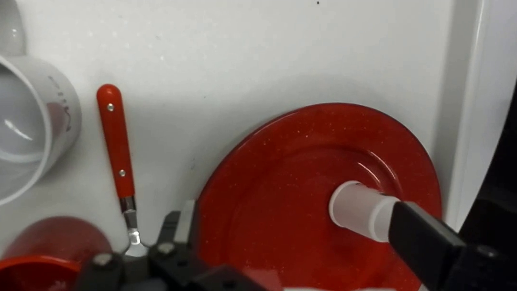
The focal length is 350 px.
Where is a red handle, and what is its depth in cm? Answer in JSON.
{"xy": [109, 94], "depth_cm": 25.9}
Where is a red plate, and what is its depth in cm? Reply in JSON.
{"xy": [330, 144], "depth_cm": 30.6}
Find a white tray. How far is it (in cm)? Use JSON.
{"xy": [215, 63], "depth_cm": 27.9}
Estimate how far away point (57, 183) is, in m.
0.272
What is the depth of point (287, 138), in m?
0.290
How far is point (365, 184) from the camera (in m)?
0.332
